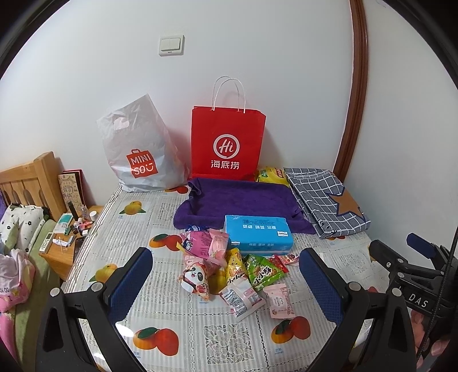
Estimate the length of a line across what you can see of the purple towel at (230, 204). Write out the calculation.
True size ≈ 34.8 cm
Endpoints: (182, 203), (300, 207)
Apparent size = √((300 − 182)² + (207 − 203)²) = 118 px
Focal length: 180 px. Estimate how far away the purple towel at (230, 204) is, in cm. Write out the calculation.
Depth = focal length × true size ÷ apparent size = 180 × 34.8 ÷ 118 = 53.1 cm
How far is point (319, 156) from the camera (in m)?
0.734
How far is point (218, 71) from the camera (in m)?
0.507
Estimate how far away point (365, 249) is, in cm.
41.3
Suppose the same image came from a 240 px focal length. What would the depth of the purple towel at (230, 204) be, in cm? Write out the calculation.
Depth = focal length × true size ÷ apparent size = 240 × 34.8 ÷ 118 = 70.8 cm
